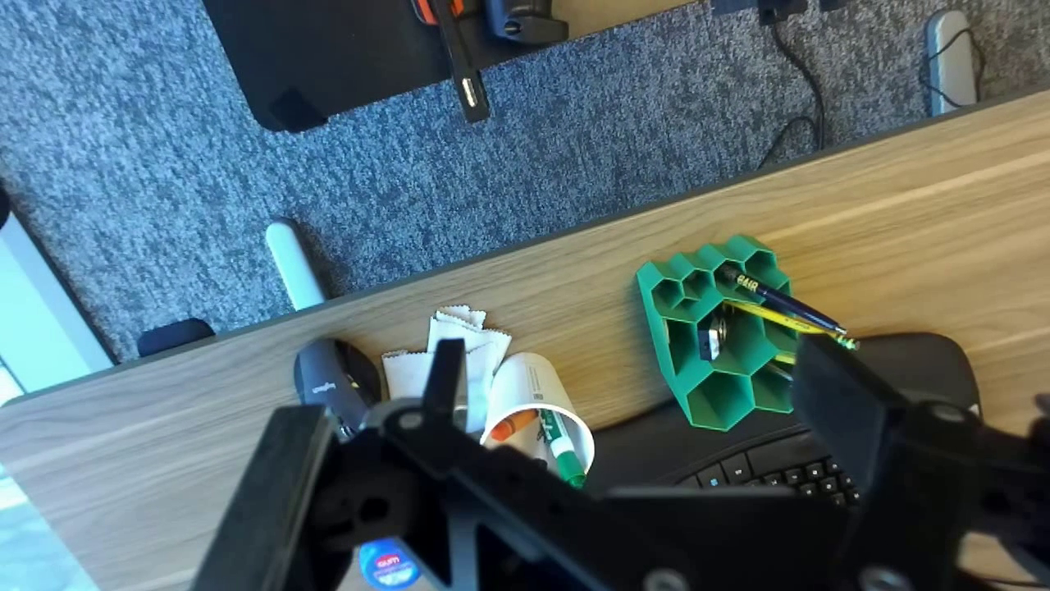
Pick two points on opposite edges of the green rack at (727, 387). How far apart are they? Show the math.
Actual size ≈ 13.9 cm
Edges: (702, 247), (750, 412)
Apparent size = sqrt((750 - 702)^2 + (412 - 247)^2) = 172 px
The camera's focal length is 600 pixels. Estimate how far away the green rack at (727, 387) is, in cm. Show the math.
Depth = focal length * actual size / apparent size = 600 * 13.9 / 172 = 48.5 cm
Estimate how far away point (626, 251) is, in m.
0.52
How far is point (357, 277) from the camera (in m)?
1.30
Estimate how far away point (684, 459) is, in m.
0.57
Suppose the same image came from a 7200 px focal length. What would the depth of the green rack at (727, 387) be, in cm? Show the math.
Depth = focal length * actual size / apparent size = 7200 * 13.9 / 172 = 581.9 cm
